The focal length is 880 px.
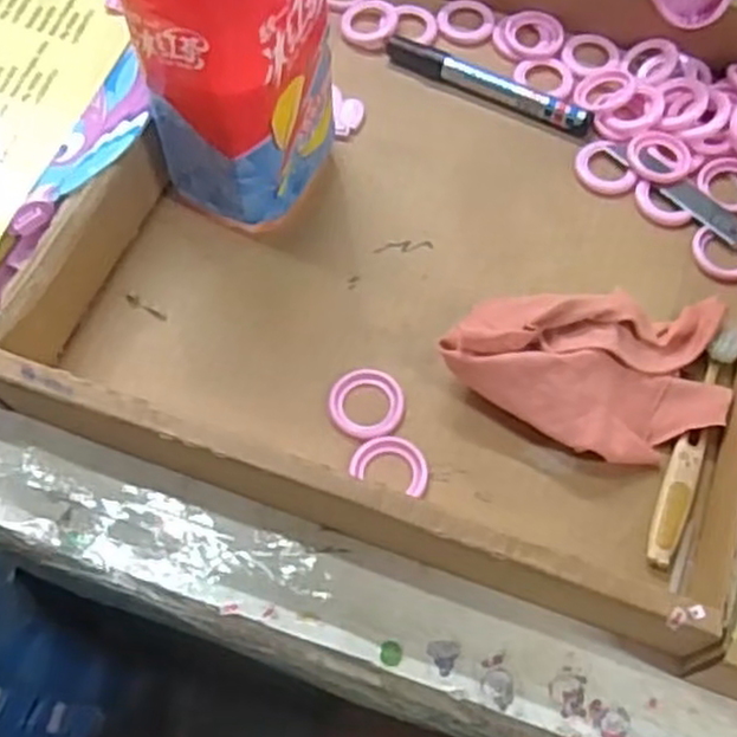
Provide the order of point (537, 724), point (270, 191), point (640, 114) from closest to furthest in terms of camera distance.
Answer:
point (537, 724) → point (270, 191) → point (640, 114)

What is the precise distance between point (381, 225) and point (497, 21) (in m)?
0.175

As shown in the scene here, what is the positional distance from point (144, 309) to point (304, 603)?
0.178 metres

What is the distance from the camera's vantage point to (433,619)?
0.406 meters

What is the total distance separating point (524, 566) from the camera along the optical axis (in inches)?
14.28

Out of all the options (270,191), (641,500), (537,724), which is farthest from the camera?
(270,191)

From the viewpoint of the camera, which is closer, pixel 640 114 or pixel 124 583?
pixel 124 583

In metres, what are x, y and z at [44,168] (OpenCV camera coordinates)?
(-0.171, -0.106, 0.476)

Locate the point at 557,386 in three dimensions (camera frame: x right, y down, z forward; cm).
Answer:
(9.0, 0.8, 41.1)

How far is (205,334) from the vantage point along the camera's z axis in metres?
0.469

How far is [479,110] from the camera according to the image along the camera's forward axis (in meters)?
0.533

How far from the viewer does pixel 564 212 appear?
504 mm

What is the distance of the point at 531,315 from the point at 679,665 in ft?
0.574

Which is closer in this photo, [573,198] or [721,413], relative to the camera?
[721,413]

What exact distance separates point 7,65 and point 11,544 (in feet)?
0.862

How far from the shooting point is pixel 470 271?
48.6 cm

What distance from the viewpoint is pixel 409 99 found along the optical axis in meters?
0.541

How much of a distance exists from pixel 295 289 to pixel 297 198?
5.3cm

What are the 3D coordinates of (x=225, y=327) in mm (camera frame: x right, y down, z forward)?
(-75, -22, 472)

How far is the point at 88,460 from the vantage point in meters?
0.444

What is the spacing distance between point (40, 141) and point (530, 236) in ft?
0.892

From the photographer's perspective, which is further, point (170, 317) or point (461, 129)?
point (461, 129)

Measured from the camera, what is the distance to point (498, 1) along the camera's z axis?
0.567m
